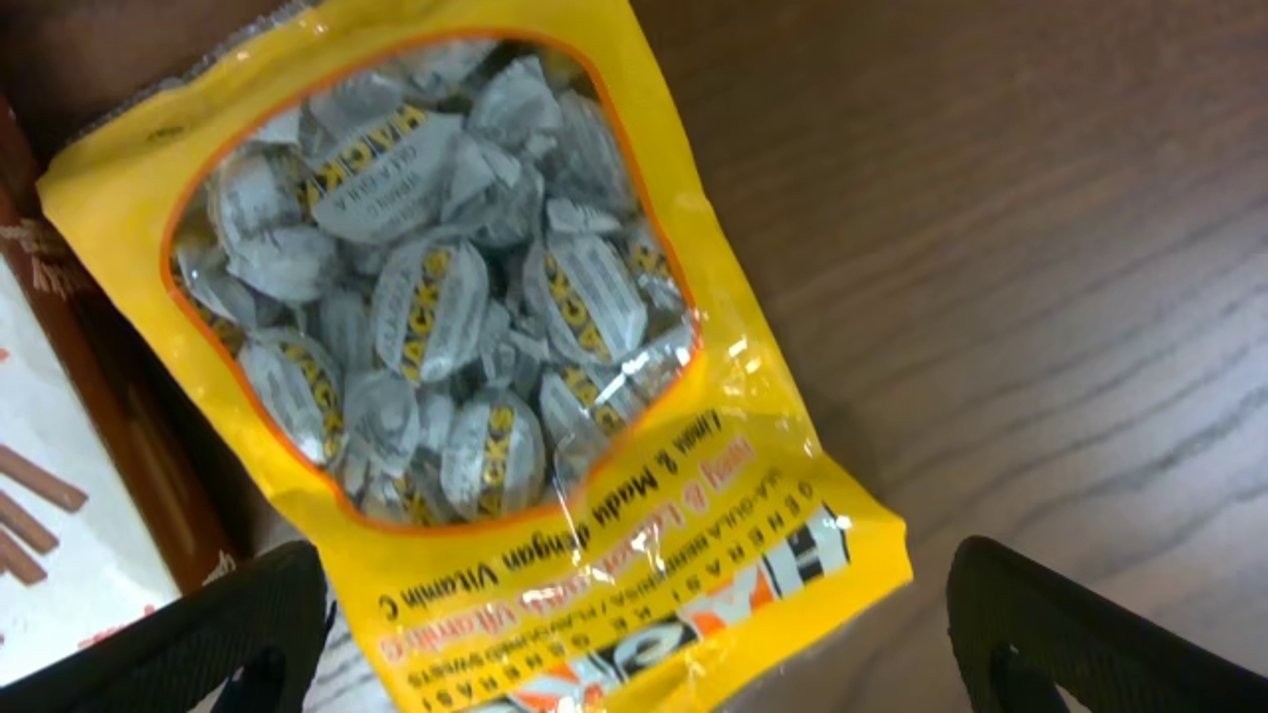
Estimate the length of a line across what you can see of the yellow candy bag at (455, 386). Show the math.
Physical size: about 9.5 cm
Endpoints: (269, 497), (720, 230)
Size in the image = sqrt((720 - 269)^2 + (497 - 230)^2) = 524 px
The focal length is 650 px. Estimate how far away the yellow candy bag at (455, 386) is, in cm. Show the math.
Distance from the camera = focal length * physical size / size in the image = 650 * 9.5 / 524 = 11.8 cm
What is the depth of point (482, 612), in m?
0.119
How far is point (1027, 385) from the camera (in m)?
0.156
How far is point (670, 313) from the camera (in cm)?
11.8
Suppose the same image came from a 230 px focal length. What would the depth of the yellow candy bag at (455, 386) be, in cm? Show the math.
Distance from the camera = focal length * physical size / size in the image = 230 * 9.5 / 524 = 4.2 cm
